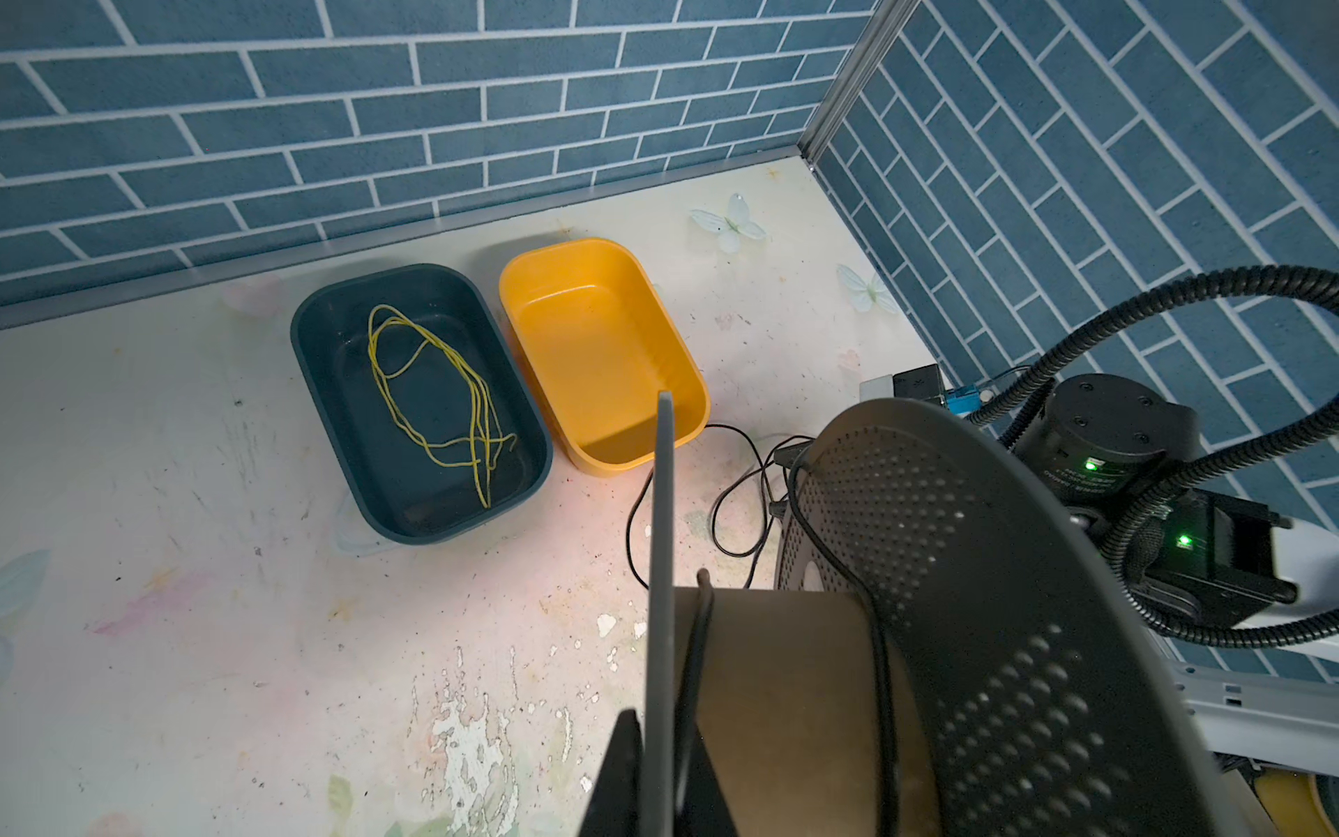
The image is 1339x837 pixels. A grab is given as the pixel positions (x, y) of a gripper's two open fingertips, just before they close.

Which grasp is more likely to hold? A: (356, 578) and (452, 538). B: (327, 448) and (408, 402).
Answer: B

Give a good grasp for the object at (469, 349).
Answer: [[327, 452], [427, 414]]

